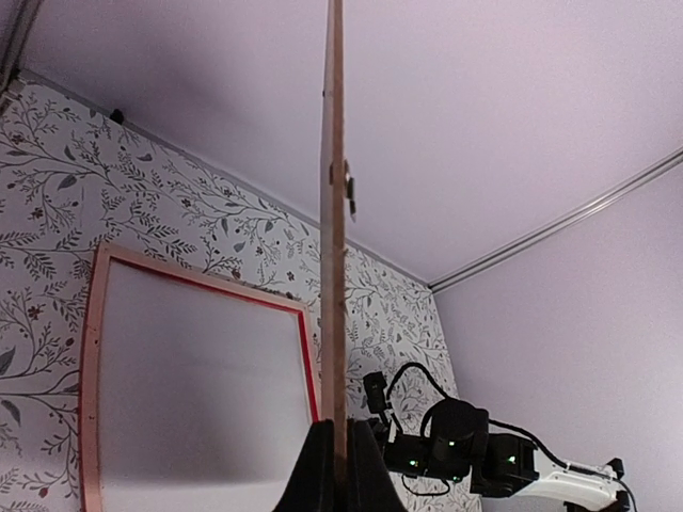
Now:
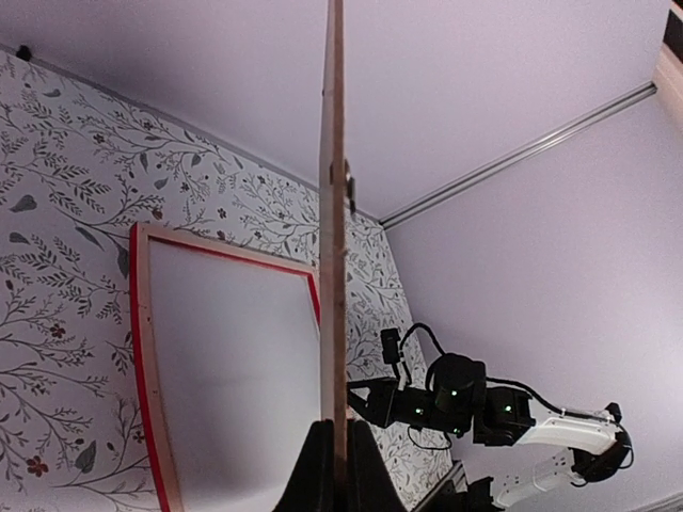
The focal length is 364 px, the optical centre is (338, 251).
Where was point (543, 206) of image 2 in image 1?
[583, 273]
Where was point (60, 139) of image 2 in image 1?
[153, 200]
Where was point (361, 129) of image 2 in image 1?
[416, 202]
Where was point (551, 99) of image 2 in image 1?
[591, 171]
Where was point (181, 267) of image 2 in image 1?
[255, 322]
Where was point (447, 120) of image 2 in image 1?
[494, 193]
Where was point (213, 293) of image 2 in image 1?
[281, 347]
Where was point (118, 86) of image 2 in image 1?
[202, 155]
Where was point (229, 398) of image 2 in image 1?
[289, 438]
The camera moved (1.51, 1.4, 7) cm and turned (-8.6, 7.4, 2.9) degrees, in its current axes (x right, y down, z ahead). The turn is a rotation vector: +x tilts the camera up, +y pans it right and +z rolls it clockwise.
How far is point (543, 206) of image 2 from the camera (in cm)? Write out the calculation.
In image 1: (583, 273)
Lens distortion: too large to triangulate
Depth: about 86.2 cm
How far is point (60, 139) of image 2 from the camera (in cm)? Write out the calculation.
In image 1: (153, 200)
Lens distortion: too large to triangulate
Depth: about 32.8 cm
